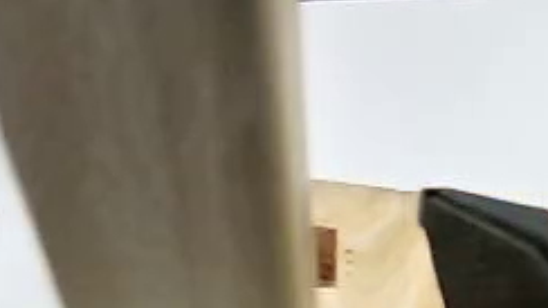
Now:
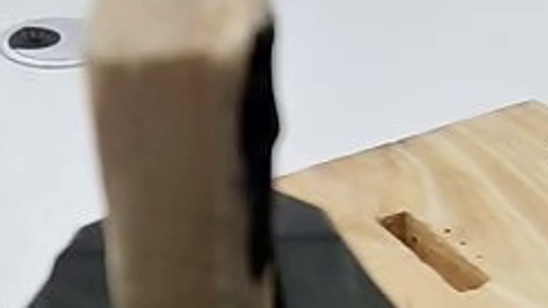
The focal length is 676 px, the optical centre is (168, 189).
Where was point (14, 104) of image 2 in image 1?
hidden
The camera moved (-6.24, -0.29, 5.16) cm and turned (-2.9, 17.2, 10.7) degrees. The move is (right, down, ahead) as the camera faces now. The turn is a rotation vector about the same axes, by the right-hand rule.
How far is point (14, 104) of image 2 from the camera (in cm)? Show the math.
Same point in image 1: hidden, so can't triangulate
Depth by eye: about 32.6 cm
